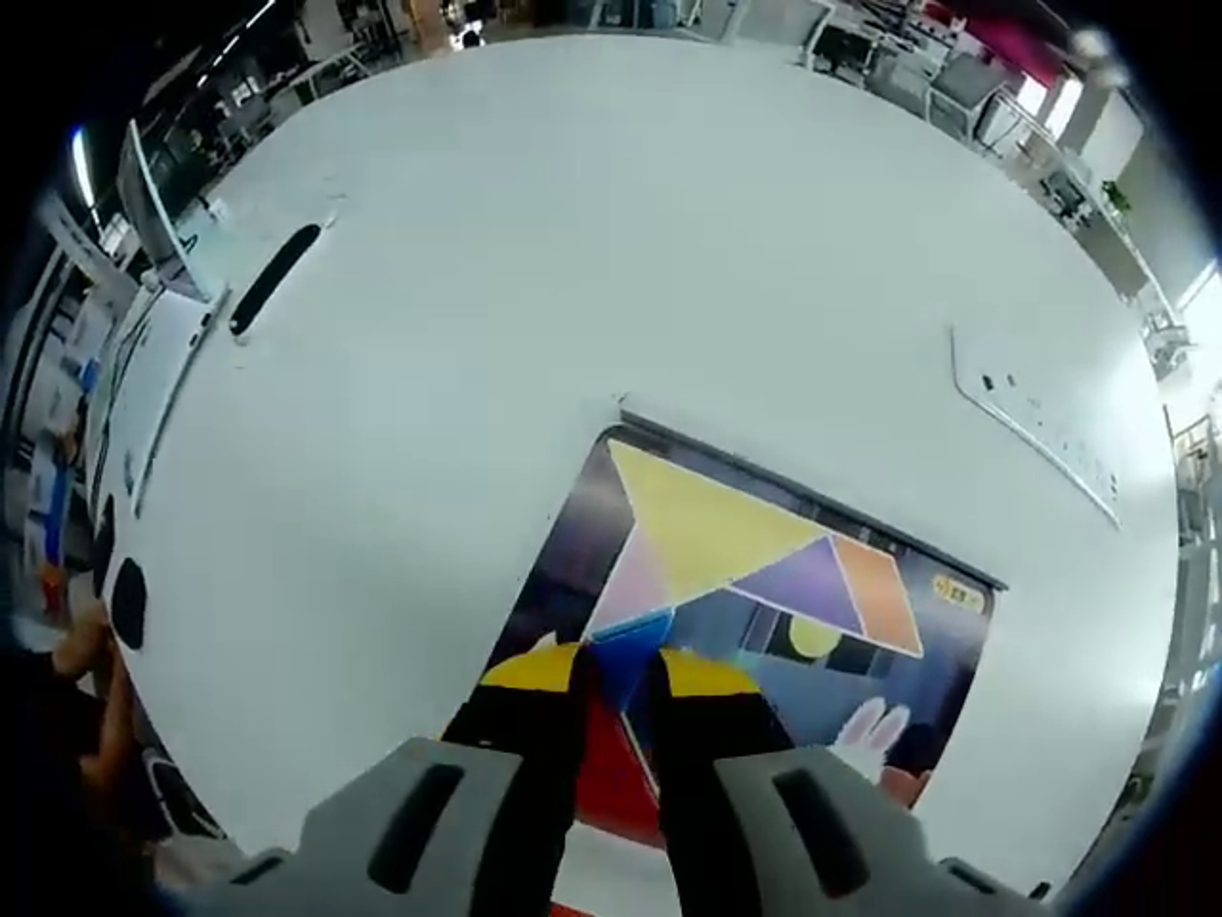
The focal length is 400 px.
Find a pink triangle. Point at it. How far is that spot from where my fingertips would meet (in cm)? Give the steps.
Where the fingertips would meet: pixel (651, 626), depth ≈ 12.8 cm
Pink triangle: pixel (634, 591), depth ≈ 13.2 cm
Ahead = object depth - fingertip depth = 13.2 - 12.8 = 0.4 cm
Right of the fingertips ≈ -0.6 cm
Down from the fingertips ≈ -1.1 cm
Total distance = √(ahead² + right² + down²) = √(0.4² + (-0.6)² + (-1.1)²) = 1.3 cm
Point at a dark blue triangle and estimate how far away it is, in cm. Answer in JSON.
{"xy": [621, 650], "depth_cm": 12.4}
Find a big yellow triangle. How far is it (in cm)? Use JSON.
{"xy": [711, 533], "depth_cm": 13.6}
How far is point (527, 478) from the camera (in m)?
0.164
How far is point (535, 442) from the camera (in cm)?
16.8
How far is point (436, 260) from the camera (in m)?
0.206
